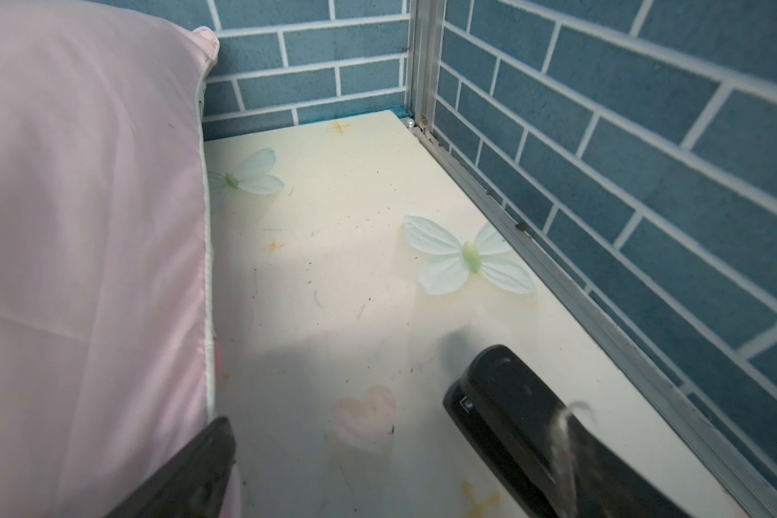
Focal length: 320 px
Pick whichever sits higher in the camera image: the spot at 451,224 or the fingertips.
The spot at 451,224.
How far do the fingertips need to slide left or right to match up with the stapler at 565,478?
5 centimeters to the right.
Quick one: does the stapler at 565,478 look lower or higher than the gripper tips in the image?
Lower.
